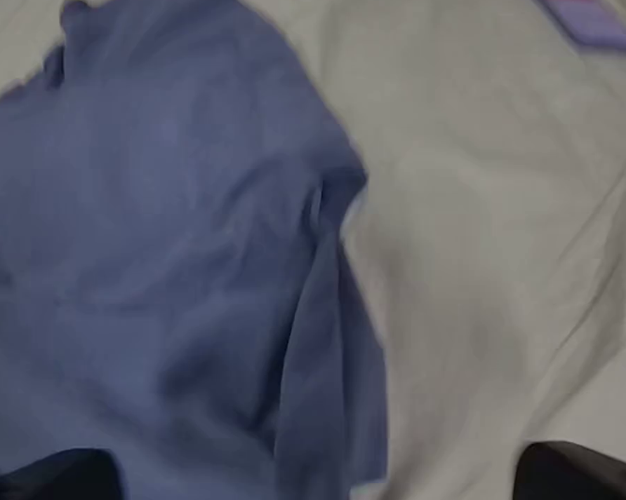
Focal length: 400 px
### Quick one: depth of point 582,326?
16.5 centimeters

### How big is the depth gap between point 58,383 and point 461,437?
3.7 centimeters

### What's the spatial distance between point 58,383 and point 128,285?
7.2 centimeters

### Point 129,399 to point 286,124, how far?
17.7 centimeters

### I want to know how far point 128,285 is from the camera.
22.3 centimeters

